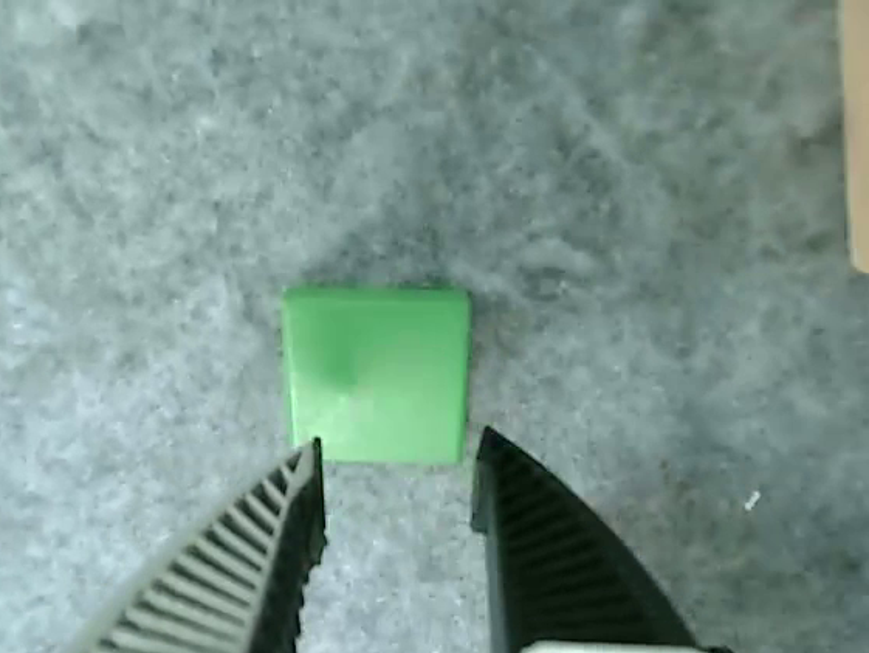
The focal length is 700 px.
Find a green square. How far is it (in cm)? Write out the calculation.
Position in the image: (374, 373)
Endpoints: (284, 376), (468, 376)
Size in pixels = 468 − 284 = 184 px
True size ≈ 3.6 cm
Distance from the camera = focal length × true size / size in pixels = 700 × 3.6 / 184 = 13.7 cm
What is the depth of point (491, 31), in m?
0.121
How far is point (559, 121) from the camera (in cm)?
12.7
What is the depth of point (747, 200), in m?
0.132
